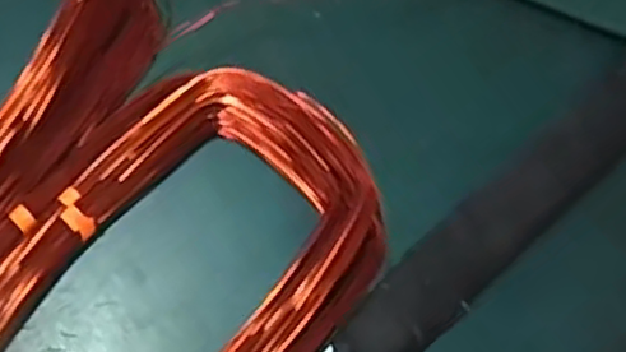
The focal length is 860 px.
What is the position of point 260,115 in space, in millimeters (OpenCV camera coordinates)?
(-19, -22, 318)

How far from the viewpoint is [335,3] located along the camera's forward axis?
35.6 centimetres

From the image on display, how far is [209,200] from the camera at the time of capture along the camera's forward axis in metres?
0.534

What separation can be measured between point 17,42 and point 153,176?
0.083m

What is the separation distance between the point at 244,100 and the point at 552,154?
117 mm

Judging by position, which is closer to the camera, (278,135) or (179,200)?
(278,135)

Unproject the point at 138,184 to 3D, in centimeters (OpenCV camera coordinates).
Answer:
(-6.5, 0.3, 31.6)

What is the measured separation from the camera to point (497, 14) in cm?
35.7

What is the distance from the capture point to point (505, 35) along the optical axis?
35.4 centimetres

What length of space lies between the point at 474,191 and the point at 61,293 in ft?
0.961

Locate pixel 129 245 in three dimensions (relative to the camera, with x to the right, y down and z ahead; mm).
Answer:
(-115, 43, 529)

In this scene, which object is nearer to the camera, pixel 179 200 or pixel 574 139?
pixel 574 139

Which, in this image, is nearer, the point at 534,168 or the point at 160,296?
the point at 534,168

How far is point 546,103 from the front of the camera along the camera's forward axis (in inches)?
13.35

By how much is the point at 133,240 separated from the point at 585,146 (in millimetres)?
292

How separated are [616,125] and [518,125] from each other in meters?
0.037

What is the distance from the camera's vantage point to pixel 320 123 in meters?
0.320

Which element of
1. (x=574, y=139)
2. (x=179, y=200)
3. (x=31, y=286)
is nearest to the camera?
(x=31, y=286)

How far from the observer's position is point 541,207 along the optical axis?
0.330 meters

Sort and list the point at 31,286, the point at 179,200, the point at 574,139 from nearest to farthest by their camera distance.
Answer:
the point at 31,286, the point at 574,139, the point at 179,200

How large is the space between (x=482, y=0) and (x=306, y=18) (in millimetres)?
70

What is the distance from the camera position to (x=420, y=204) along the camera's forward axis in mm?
325

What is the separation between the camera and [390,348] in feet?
1.002
